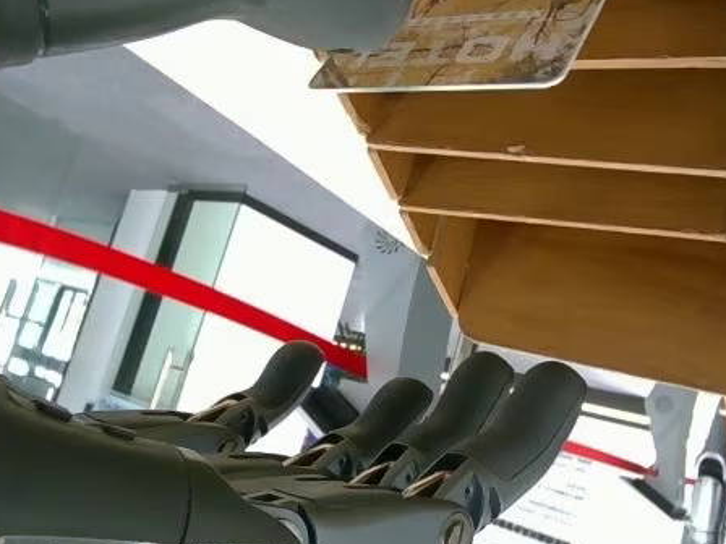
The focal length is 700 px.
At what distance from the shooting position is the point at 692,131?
0.152 metres

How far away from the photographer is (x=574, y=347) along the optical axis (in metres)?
0.219

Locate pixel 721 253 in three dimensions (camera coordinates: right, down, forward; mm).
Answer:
(112, -6, 210)

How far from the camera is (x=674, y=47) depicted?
13.5 centimetres

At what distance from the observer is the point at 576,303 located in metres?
0.226

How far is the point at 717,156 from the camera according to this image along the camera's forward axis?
0.147m

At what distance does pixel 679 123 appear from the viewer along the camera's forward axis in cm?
15.4

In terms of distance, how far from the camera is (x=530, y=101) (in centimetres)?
17.4

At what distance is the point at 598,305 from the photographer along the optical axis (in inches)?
8.73

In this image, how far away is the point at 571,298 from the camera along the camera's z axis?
227 millimetres
